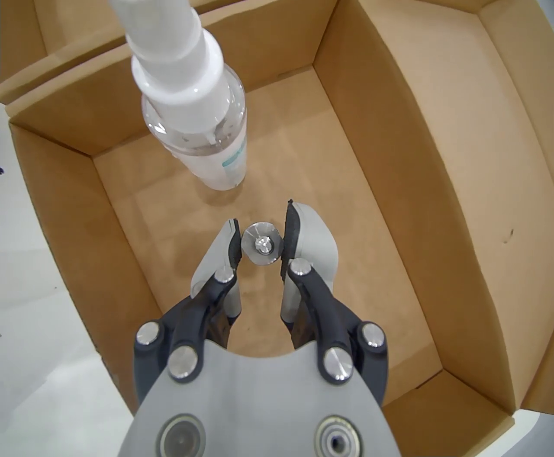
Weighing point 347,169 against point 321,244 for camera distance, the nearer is point 321,244.
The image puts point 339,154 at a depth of 0.177 meters.
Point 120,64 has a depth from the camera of 0.105 meters.
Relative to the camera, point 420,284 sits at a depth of 0.170 meters.
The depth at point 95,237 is 0.130 meters.
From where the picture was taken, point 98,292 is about 0.114 meters away.
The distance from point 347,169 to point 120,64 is 0.169 meters.
